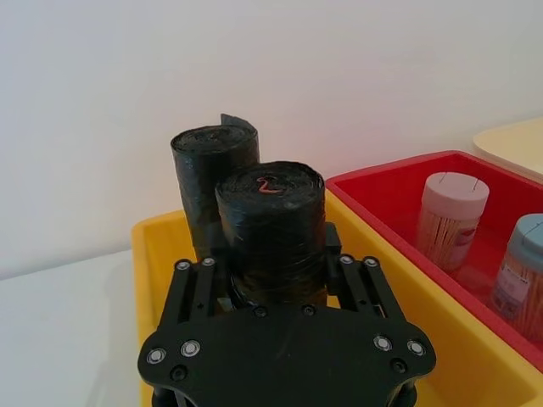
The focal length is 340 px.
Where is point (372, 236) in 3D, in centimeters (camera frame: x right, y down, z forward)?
(8.5, 2.6, 27.9)

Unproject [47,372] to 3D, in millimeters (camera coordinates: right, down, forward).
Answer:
(-174, 132, 259)

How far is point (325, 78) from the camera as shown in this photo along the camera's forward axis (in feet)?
1.17

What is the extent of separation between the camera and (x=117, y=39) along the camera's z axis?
273 mm

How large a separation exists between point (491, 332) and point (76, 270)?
0.37 metres

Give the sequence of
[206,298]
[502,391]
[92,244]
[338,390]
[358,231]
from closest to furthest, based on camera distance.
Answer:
[338,390] → [206,298] → [502,391] → [358,231] → [92,244]

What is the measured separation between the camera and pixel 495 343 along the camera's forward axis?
0.18m

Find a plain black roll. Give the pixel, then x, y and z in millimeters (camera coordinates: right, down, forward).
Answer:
[211, 166], at (-32, -21, 183)

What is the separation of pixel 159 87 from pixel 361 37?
21.4cm

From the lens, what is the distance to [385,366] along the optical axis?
98 mm

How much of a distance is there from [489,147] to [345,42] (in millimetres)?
231

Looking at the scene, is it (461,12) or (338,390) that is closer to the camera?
(338,390)

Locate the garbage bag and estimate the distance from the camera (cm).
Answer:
[271,216], 13.8 cm

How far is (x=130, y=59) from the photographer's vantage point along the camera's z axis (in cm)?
28.4

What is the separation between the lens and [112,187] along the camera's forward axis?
0.34m

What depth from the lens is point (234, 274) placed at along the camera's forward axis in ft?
0.52

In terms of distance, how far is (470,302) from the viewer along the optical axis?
0.21 meters

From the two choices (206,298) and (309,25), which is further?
(309,25)

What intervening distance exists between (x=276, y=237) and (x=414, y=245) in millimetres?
267
